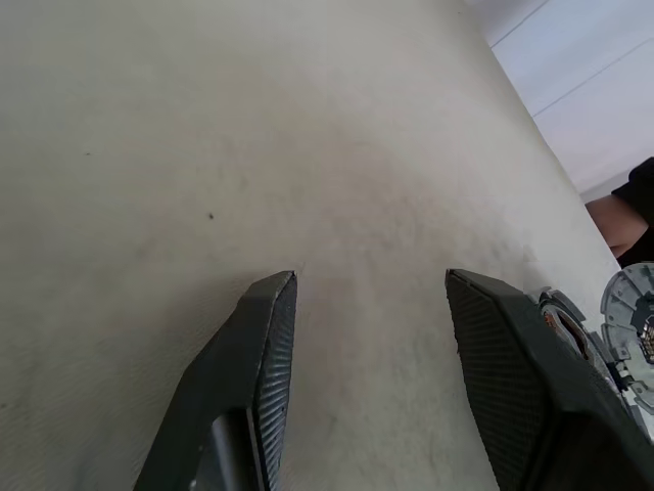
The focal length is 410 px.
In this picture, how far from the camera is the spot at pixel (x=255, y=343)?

Seen from the camera, the spot at pixel (x=255, y=343) lies at a depth of 7.2 centimeters.

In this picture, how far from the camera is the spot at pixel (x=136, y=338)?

Seen from the camera, the spot at pixel (x=136, y=338) lies at a depth of 7.8 centimeters.

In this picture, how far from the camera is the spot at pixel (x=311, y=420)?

Seen from the camera, the spot at pixel (x=311, y=420) lies at a depth of 9.2 centimeters.

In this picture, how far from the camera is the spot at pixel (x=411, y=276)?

Seen from the camera, the spot at pixel (x=411, y=276) lies at a depth of 15.2 centimeters.

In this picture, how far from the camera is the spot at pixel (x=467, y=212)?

Seen from the camera, the spot at pixel (x=467, y=212) lies at a depth of 22.3 centimeters.

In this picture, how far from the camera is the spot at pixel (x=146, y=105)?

Seen from the camera, the spot at pixel (x=146, y=105) lies at a depth of 10.6 centimeters.

